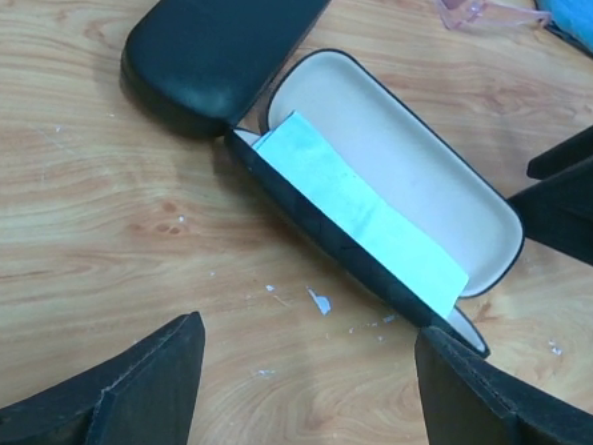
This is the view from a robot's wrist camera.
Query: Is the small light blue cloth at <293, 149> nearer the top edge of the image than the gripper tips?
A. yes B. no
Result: A
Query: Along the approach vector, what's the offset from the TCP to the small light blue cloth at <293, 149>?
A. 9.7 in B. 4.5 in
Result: B
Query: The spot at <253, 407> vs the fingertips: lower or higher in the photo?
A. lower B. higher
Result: A
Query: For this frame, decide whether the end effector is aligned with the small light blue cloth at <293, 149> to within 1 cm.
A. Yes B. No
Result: B
